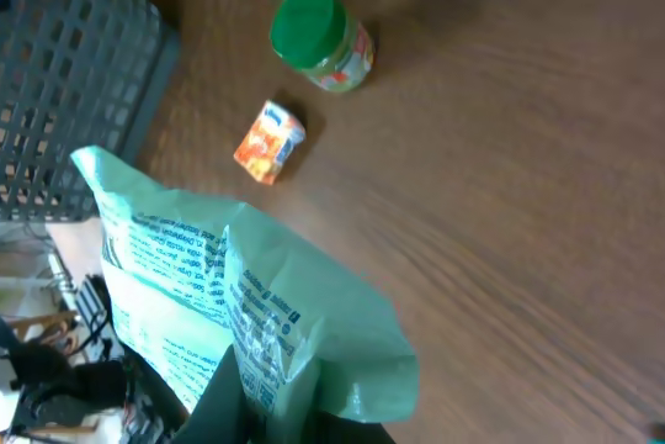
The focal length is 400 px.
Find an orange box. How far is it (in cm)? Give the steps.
Pixel: (271, 138)
Edges: (248, 172), (290, 112)
Apparent span = √((290 - 248)² + (172 - 112)²) = 73 px
Physical span ≈ 7.7 cm
Depth = focal length · physical span / apparent span = 400 · 7.7 / 73 = 42.2 cm
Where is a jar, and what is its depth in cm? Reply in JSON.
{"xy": [319, 38], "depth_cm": 33.0}
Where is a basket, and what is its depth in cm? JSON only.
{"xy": [25, 112], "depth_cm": 48.4}
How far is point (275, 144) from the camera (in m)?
0.42
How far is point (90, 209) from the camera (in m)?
0.62
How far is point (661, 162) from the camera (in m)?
0.25
